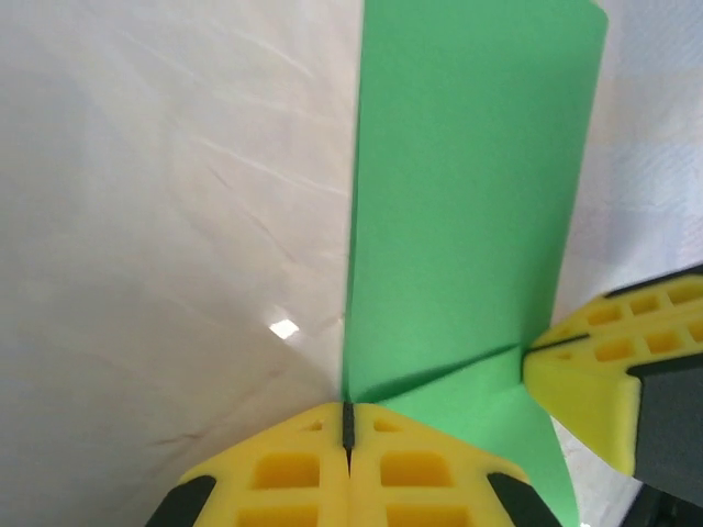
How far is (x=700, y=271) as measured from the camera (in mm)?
139

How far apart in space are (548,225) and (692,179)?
17.9 cm

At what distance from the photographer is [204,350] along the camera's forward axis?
71mm

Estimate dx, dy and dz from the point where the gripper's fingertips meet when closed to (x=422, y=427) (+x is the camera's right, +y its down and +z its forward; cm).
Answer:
(1.3, -0.6, -1.5)

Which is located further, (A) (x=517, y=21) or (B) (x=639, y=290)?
(B) (x=639, y=290)

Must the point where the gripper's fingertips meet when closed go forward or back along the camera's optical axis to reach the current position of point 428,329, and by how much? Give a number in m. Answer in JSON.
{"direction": "forward", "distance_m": 0.018}

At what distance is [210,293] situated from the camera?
0.231ft

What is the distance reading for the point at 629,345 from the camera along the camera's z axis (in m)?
0.13

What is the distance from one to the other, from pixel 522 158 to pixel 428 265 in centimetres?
4.8

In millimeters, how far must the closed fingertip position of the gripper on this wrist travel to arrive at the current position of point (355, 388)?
9

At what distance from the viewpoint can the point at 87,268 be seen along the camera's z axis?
2.28 inches

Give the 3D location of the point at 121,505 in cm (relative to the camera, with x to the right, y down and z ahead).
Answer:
(-3.5, 3.8, 6.7)

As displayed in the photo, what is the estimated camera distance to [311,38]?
7.4 cm

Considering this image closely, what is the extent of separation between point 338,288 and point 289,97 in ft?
0.12

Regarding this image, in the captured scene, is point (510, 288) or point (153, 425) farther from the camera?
point (510, 288)

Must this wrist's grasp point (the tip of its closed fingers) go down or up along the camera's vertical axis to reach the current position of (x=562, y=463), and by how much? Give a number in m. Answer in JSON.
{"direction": "down", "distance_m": 0.055}

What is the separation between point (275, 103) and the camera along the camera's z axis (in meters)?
0.07

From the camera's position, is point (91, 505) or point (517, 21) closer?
point (91, 505)

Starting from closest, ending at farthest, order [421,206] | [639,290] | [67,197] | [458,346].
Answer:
[67,197] → [421,206] → [458,346] → [639,290]

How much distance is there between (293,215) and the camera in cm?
7.8

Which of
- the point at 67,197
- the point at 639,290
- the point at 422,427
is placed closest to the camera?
the point at 67,197

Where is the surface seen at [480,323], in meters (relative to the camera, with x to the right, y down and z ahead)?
(0.040, 0.017, 0.126)

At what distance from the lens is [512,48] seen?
0.11 meters

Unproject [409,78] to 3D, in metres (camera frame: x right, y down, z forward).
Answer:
(0.013, -0.039, 0.090)

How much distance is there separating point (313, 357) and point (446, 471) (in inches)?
1.29

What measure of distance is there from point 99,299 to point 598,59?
0.17 m

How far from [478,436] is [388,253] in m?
0.08
